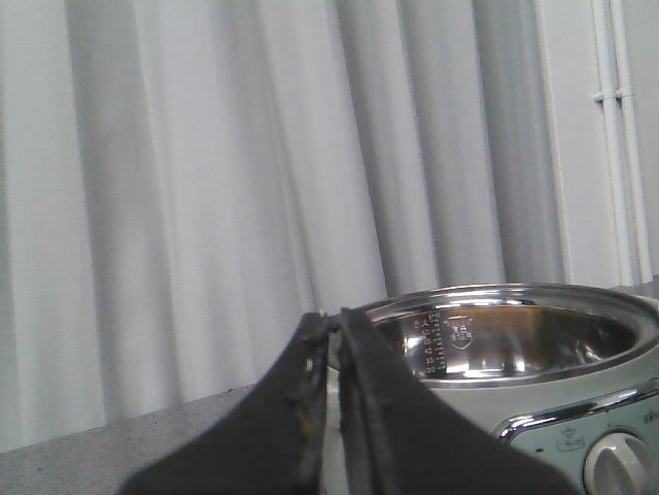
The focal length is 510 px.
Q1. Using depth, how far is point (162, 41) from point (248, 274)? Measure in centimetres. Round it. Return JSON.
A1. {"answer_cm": 33}

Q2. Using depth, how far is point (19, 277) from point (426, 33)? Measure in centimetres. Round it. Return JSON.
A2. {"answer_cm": 70}

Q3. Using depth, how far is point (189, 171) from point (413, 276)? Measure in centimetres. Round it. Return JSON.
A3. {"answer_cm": 38}

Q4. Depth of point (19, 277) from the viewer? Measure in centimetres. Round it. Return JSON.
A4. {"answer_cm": 62}

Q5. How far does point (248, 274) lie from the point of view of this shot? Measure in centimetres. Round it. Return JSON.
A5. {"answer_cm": 70}

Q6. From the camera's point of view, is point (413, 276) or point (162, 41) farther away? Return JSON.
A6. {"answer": "point (413, 276)"}

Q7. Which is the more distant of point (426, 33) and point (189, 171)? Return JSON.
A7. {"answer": "point (426, 33)"}

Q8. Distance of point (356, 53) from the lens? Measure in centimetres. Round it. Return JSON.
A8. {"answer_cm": 81}

